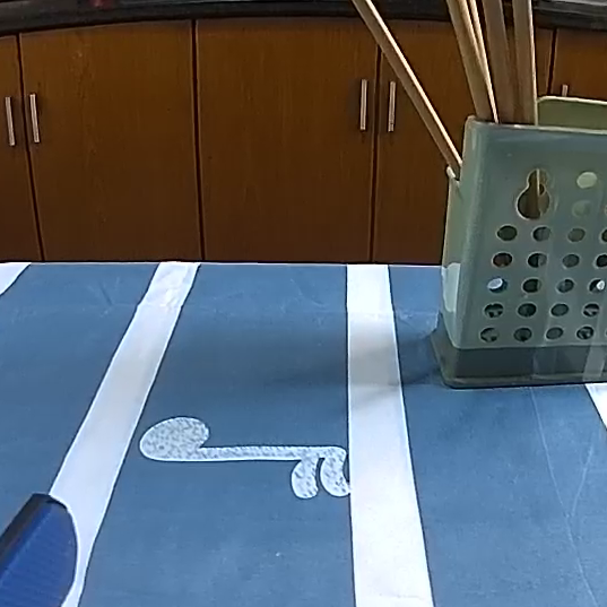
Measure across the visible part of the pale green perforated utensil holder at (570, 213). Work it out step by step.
Physical size ~ 15.7 cm
Opposite edges: (560, 382), (592, 101)
Size in pixels = sqrt((592 - 560)**2 + (382 - 101)**2) = 283 px
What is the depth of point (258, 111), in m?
1.402
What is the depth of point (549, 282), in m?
0.345
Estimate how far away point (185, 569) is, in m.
0.252
